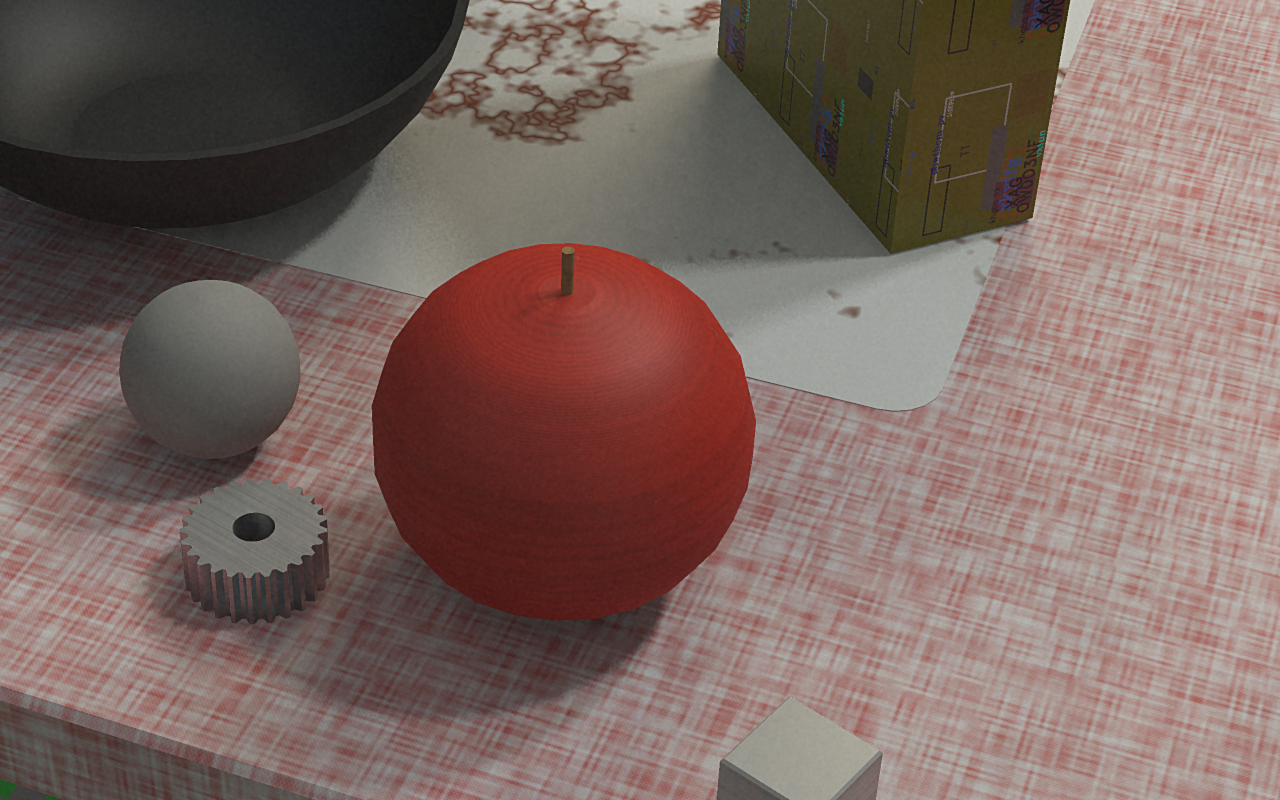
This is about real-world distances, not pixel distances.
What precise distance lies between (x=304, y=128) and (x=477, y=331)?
18.6 centimetres

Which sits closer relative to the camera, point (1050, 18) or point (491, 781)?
point (491, 781)

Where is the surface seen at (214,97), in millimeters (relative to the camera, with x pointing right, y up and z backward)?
(-114, 81, -665)

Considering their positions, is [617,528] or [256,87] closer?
[617,528]

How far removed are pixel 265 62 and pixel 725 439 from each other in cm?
24.0

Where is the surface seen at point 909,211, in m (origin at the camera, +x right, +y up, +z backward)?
(0.067, 0.047, -0.622)

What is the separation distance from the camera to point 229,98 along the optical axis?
664 mm

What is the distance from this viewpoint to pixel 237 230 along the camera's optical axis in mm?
626

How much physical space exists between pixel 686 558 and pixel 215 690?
0.100 m

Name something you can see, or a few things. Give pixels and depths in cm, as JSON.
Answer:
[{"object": "ball", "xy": [209, 369], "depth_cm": 53.4}]

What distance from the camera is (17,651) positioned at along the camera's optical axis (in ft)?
1.682

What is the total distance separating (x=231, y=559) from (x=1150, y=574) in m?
0.199

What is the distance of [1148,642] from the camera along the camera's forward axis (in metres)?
0.527

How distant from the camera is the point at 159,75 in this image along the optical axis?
26.44 inches

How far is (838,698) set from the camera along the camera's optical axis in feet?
1.678

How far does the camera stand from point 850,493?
560mm

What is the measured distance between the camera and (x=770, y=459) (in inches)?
22.35

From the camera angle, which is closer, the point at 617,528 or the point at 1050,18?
the point at 617,528
